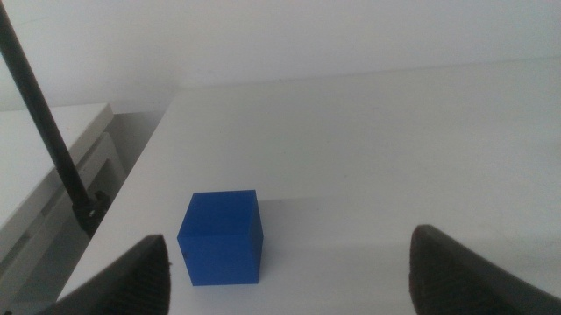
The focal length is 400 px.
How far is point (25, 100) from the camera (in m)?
0.385
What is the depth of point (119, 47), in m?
0.581
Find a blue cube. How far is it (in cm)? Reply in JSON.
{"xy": [222, 236], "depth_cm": 25.1}
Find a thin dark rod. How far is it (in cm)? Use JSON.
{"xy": [48, 131], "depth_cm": 39.8}
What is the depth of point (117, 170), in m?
0.610
